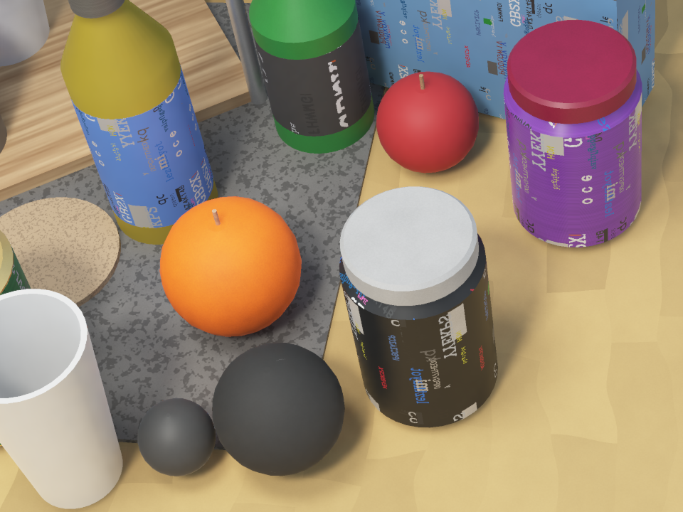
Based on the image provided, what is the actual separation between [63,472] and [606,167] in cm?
32.0

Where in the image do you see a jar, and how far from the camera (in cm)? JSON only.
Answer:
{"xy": [419, 306], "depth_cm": 74.4}

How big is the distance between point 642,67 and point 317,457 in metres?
0.31

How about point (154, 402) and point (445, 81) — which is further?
point (445, 81)

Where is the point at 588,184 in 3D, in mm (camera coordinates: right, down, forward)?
(131, -38, 838)

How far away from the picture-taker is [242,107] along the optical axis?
0.99 metres

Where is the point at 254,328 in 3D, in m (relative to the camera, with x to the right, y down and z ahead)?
(-0.047, 0.039, 0.846)

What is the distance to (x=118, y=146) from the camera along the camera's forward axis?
86.3cm

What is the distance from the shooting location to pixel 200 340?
87.5 centimetres

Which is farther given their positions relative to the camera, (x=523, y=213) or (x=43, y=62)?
(x=43, y=62)

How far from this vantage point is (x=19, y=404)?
2.388 feet

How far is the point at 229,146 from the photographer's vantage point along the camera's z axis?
3.183 ft

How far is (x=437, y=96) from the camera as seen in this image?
900 mm

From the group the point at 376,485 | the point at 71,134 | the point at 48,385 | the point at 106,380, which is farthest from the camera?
the point at 71,134

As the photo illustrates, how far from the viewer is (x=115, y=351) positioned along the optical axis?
2.883ft

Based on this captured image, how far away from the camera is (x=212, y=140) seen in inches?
38.41

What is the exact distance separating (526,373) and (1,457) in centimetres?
28.4

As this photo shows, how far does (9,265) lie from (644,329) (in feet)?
1.09

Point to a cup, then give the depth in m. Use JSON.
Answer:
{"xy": [61, 413], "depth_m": 0.746}
